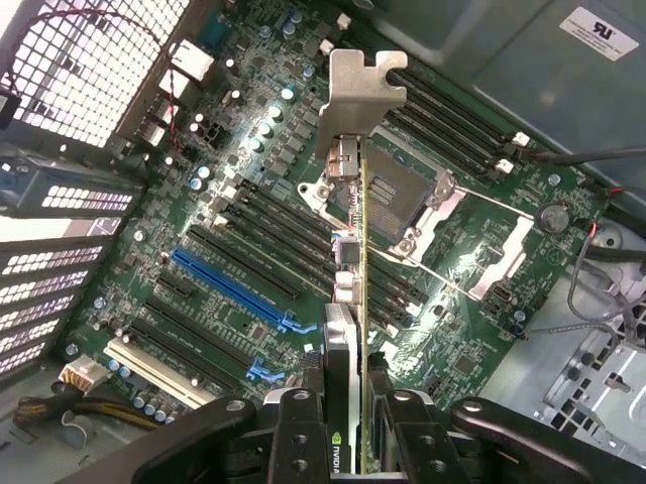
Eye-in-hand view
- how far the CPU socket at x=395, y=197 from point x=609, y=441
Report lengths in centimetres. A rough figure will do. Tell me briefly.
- Roughly 21 centimeters in a straight line.
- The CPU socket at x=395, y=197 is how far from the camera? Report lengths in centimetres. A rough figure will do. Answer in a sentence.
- The depth is 28 centimeters.
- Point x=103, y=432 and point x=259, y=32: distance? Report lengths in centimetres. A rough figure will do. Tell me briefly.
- About 29 centimeters apart.
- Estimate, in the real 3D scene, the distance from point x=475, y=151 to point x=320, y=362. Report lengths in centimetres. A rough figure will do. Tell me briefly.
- Close to 20 centimeters.
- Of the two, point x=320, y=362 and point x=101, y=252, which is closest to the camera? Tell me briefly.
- Looks like point x=320, y=362.
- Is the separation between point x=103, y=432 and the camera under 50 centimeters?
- yes
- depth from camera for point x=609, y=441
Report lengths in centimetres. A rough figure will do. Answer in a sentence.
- The depth is 25 centimeters.
